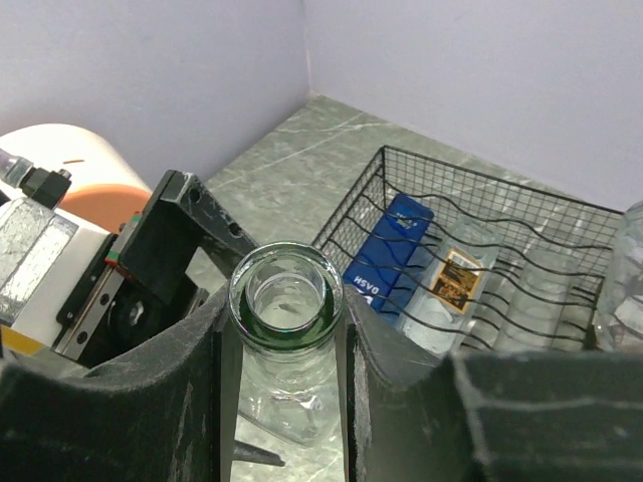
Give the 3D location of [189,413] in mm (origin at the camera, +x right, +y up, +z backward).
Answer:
(-24, -31, -78)

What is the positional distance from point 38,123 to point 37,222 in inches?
19.04

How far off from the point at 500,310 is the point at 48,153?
569 mm

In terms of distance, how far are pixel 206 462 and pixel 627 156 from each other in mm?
668

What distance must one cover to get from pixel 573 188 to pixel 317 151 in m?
0.42

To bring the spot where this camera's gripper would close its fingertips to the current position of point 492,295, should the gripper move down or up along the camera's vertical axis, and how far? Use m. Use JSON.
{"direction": "down", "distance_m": 0.053}

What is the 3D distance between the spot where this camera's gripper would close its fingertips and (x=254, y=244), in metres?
0.12

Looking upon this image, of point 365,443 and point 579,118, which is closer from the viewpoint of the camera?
point 365,443

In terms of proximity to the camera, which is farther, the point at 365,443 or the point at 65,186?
the point at 65,186

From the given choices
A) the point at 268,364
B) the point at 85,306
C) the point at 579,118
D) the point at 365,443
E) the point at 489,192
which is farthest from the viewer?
the point at 489,192

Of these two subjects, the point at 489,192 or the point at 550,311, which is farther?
the point at 489,192

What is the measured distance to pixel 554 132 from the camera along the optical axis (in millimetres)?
626

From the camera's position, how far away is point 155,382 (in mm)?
66

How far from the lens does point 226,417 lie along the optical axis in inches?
4.32

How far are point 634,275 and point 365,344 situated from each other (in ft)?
1.23

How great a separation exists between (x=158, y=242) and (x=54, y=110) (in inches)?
18.16

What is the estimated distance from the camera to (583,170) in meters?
0.63

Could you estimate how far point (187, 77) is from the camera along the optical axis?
0.69 meters

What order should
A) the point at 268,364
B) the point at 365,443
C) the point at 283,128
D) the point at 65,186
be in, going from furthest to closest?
1. the point at 283,128
2. the point at 65,186
3. the point at 268,364
4. the point at 365,443

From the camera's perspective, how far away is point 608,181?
24.32 inches

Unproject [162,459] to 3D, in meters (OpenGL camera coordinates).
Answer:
(-0.024, -0.033, -0.064)

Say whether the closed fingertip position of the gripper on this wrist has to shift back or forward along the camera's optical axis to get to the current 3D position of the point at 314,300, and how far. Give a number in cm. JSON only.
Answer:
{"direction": "back", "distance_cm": 2.1}

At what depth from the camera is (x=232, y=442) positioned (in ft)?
0.39

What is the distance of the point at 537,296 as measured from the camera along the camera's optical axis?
0.56m

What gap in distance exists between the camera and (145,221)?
0.21 meters

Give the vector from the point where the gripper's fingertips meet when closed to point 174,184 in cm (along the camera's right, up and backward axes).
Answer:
(-6.8, 4.8, -7.8)

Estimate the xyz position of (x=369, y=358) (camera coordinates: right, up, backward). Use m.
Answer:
(0.009, -0.022, -0.082)
